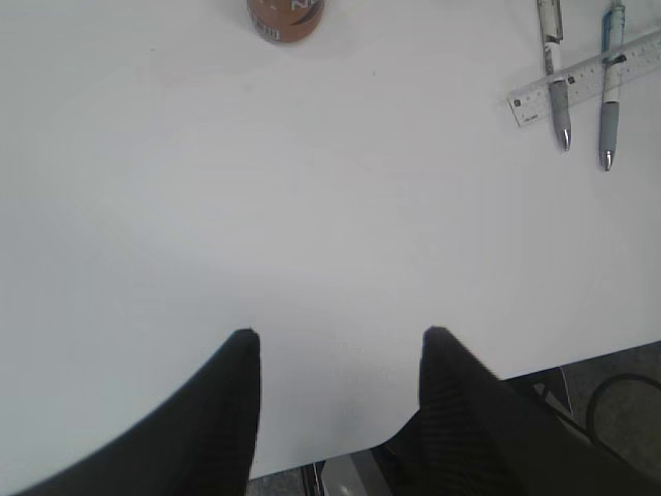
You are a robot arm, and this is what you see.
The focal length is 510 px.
Please determine whether the spot at column 242, row 396 is closer to the camera than the spot at column 490, row 338. Write 1 for yes and 0 for no. 1
How far back from the lens is the spot at column 555, row 140? Approximately 415 millimeters.
Compute the depth of the spot at column 630, row 424 in camera coordinates. Approximately 1170 millimeters.
Is the spot at column 51, row 256 more in the foreground than the spot at column 429, row 422? Write 1 for yes and 0 for no. 0
Report the depth value at the spot at column 225, row 358. Looks like 101 millimeters.
Determine the distance from the spot at column 429, row 422 to the spot at column 225, row 358. Estimated: 46 millimeters.
How far apart, point to point, are the spot at column 630, row 424 and the spot at column 242, row 396? roughly 1343 millimeters
